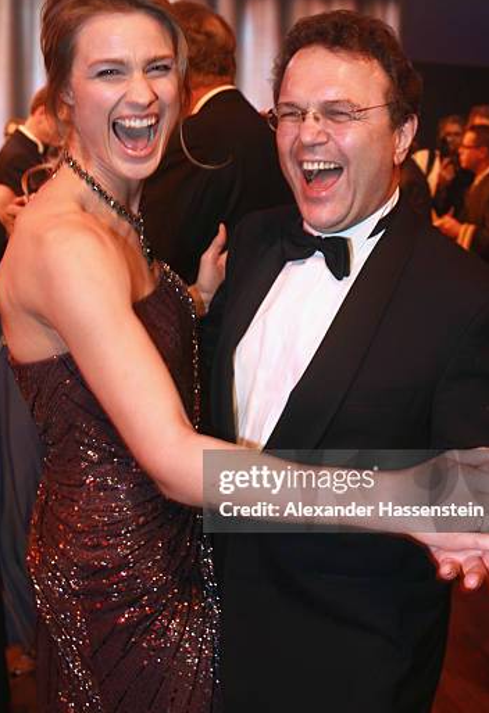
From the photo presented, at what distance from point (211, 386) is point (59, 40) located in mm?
609

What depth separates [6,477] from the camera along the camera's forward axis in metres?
2.78

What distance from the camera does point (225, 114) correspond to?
2674mm

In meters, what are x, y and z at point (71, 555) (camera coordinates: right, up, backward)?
(-0.26, -0.30, -1.48)

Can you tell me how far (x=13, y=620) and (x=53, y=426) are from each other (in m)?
1.67

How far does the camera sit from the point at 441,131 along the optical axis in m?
4.88

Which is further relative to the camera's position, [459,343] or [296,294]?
[296,294]

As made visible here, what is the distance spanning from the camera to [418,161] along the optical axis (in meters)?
4.90

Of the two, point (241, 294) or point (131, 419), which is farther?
point (241, 294)

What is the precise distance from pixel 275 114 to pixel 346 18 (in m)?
0.20

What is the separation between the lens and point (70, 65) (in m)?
1.45

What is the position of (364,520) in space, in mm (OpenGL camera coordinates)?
(157, -215, -1257)

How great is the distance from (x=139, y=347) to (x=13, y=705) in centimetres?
184

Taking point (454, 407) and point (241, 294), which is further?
point (241, 294)

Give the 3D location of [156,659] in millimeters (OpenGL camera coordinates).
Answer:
(-133, -457, -1456)

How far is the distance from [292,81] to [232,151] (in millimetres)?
1084

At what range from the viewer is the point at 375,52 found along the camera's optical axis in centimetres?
153

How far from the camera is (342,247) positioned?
1.54 m

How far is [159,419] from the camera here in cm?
126

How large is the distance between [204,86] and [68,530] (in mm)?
1622

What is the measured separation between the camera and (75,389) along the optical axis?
143 centimetres
